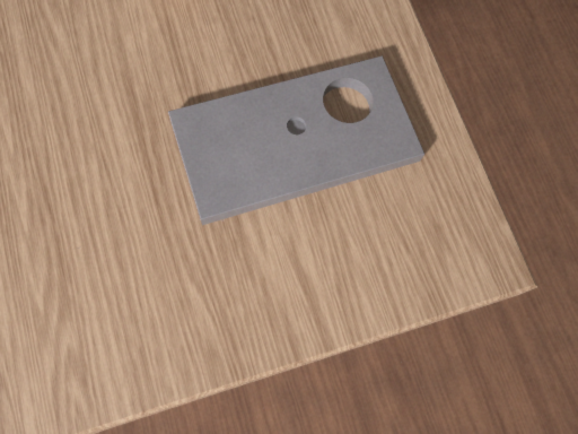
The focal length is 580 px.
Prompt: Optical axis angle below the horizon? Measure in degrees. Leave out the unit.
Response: 72

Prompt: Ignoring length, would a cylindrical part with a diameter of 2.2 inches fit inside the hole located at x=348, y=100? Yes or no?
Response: No

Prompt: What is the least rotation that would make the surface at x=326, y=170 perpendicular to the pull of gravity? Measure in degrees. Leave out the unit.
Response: 0

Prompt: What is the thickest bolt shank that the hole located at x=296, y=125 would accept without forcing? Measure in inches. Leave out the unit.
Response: 0.5

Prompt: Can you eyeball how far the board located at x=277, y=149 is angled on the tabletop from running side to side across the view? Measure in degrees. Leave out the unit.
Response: 19

